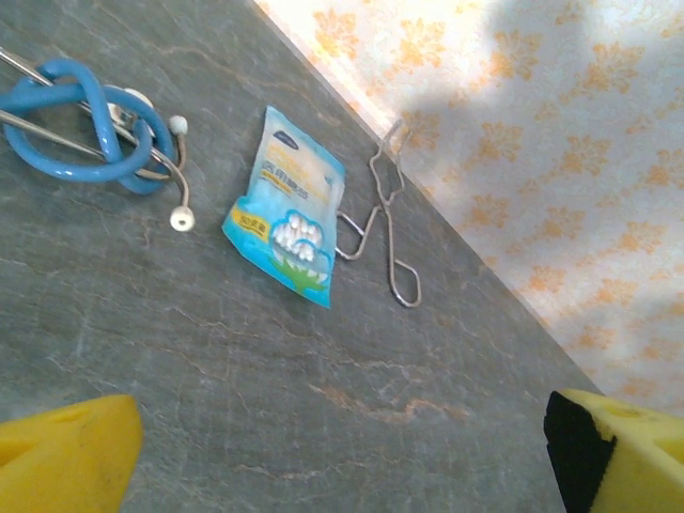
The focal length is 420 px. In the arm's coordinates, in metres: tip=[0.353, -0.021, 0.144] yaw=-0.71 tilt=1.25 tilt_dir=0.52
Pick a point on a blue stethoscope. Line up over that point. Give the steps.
Blue stethoscope: at (122, 112)
Going straight down, the gripper lands at: (112, 486)
Offset right in the image: about -0.060 m (as if seen from straight overhead; perspective puts the point's pixel right of the landing spot)
Offset up in the image: about 0.176 m
Image right, in the arm's axes = (cos(yaw), sin(yaw)) = (cos(-0.71), sin(-0.71)) = (0.758, -0.652)
Image up, in the arm's axes = (-sin(yaw), cos(yaw)) = (0.652, 0.758)
Move = offset right * image right + offset up * image up = -0.060 * (0.758, -0.652) + 0.176 * (0.652, 0.758) = (0.069, 0.173) m
New position = tip + move = (0.353, -0.021) + (0.069, 0.173) = (0.422, 0.152) m
Length of the move = sqrt(0.069^2 + 0.173^2) = 0.186 m
Lined up before the move (within 0.02 m)? 0.186 >= 0.02, so no
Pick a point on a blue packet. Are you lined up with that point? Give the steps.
Blue packet: at (281, 224)
Going straight down, the gripper lands at: (112, 486)
Offset right in the image: about 0.053 m
Offset up in the image: about 0.161 m
Image right, in the arm's axes = (cos(yaw), sin(yaw)) = (cos(-0.71), sin(-0.71)) = (0.758, -0.652)
Image up, in the arm's axes = (-sin(yaw), cos(yaw)) = (0.652, 0.758)
Move = offset right * image right + offset up * image up = 0.053 * (0.758, -0.652) + 0.161 * (0.652, 0.758) = (0.145, 0.087) m
New position = tip + move = (0.353, -0.021) + (0.145, 0.087) = (0.498, 0.066) m
Length of the move = sqrt(0.145^2 + 0.087^2) = 0.169 m
Lined up (within 0.02 m)? 0.169 >= 0.02, so no
